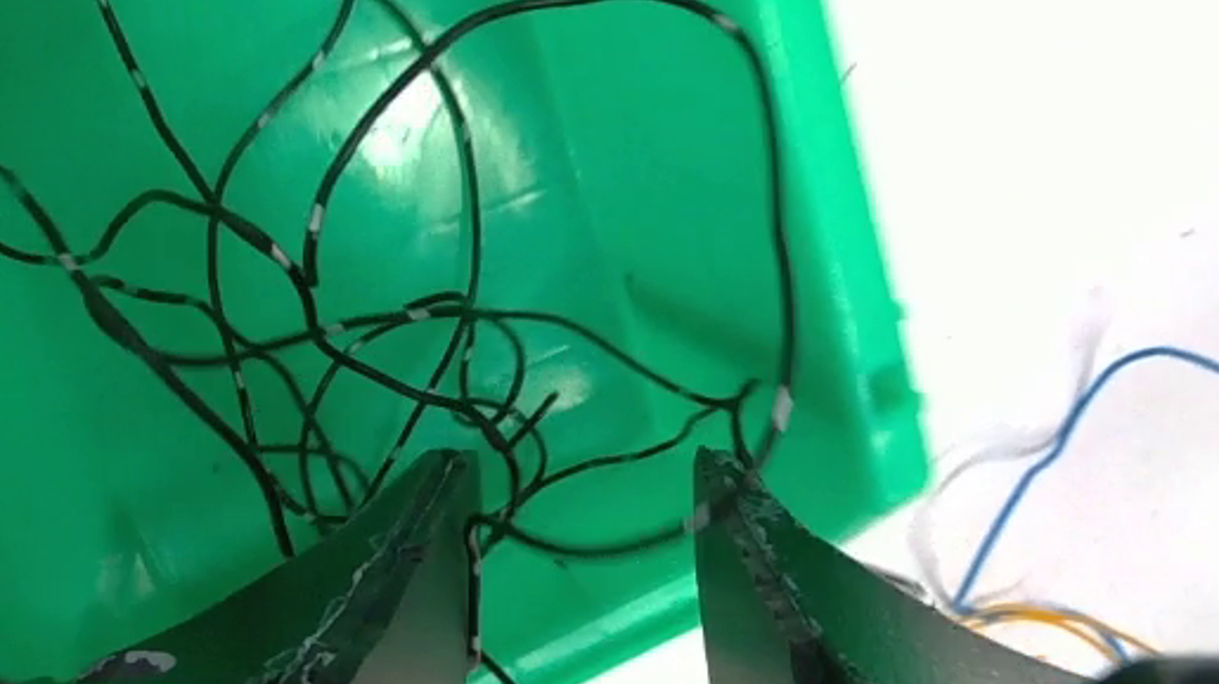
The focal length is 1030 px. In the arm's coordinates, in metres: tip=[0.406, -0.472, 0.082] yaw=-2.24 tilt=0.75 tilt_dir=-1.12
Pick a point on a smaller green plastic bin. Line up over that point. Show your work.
Smaller green plastic bin: at (20, 512)
Where the gripper would land: (490, 393)
Offset right in the image ≈ -0.081 m
Offset up in the image ≈ -0.014 m
Image right, in the arm's axes = (cos(yaw), sin(yaw)) = (cos(-2.24), sin(-2.24)) = (-0.620, -0.784)
Image up, in the arm's axes = (-sin(yaw), cos(yaw)) = (0.784, -0.620)
Move = offset right * image right + offset up * image up = -0.081 * (-0.620, -0.784) + (-0.014) * (0.784, -0.620) = (0.039, 0.072) m
New position = tip + move = (0.406, -0.472) + (0.039, 0.072) = (0.445, -0.400) m
Length of the move = sqrt(0.039^2 + 0.072^2) = 0.082 m
Lined up to begin with (within 0.02 m)? 0.082 >= 0.02, so no
